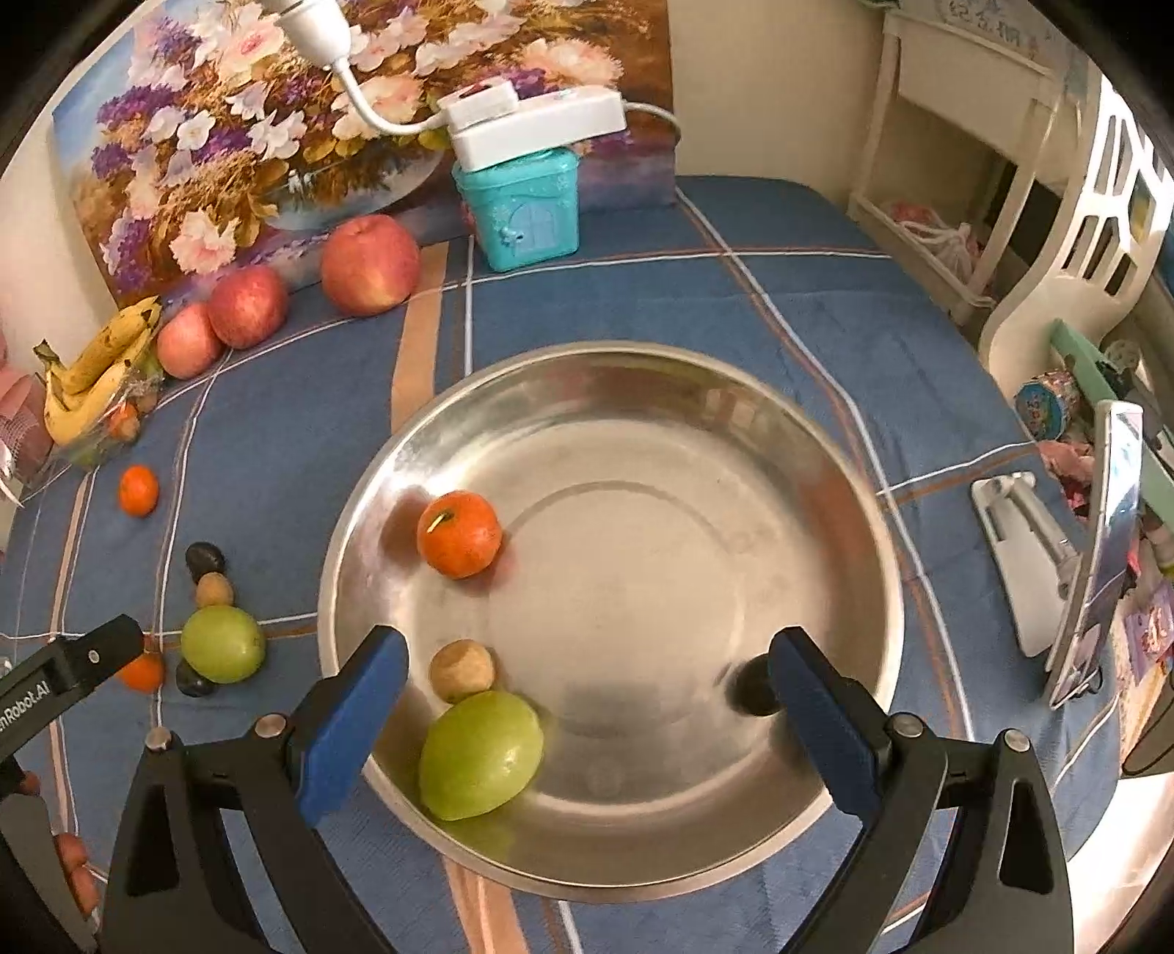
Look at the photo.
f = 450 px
If the arm must approach the dark plum from the side without crossing over the green apple in the image, should it come from the left or right? Right
Numbering them 1 and 2 from the left in this photo, which gets number 1, the dark plum or the tangerine at (459,534)? The tangerine
Turn the image a quarter turn counterclockwise. Which of the tangerine at (459,534) or the green apple would then be further right? The green apple
Scanning the photo from top to bottom, which of the tangerine at (459,534) or the dark plum would you reach last? The dark plum
